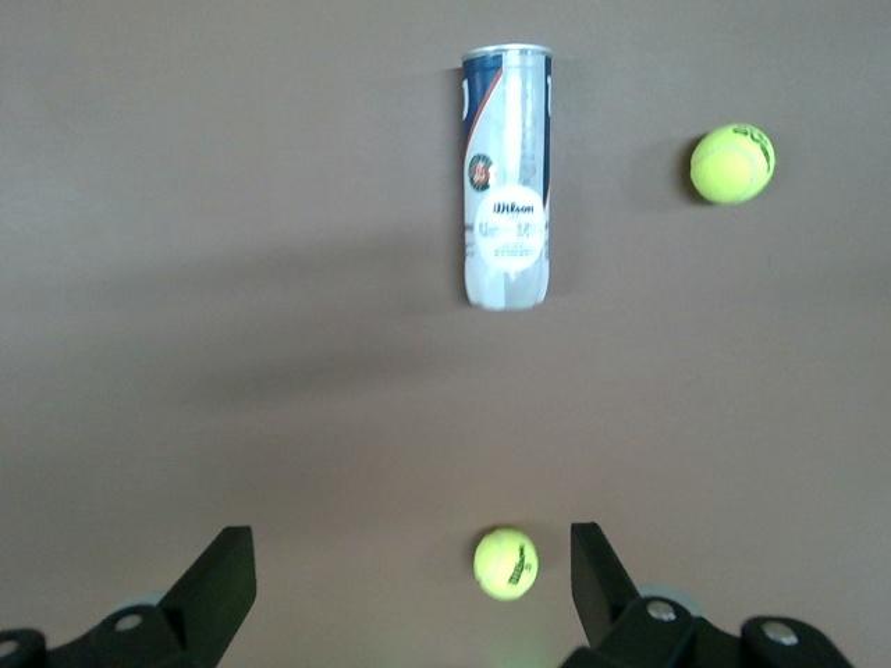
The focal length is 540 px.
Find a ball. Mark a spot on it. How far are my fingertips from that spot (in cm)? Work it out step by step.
Where the fingertips would meet: pixel (413, 532), depth ≈ 16.4 cm
Ball: pixel (732, 163), depth ≈ 45.2 cm
Forward = object depth - fingertip depth = 45.2 - 16.4 = 28.8 cm
Right of the fingertips ≈ 25.1 cm
Down from the fingertips ≈ -20.6 cm
Total distance = sqrt(forward^2 + right^2 + down^2) = sqrt(28.8^2 + 25.1^2 + (-20.6)^2) = 43.4 cm
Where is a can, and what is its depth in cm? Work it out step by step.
Pixel: (504, 176)
Opposite edges: (506, 45), (506, 309)
Apparent span = 309 - 45 = 264 px
True span ≈ 21.1 cm
Depth = focal length * true span / apparent span = 540 * 21.1 / 264 = 43.2 cm
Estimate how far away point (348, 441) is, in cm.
57.4
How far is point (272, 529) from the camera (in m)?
0.603
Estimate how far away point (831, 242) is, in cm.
52.4
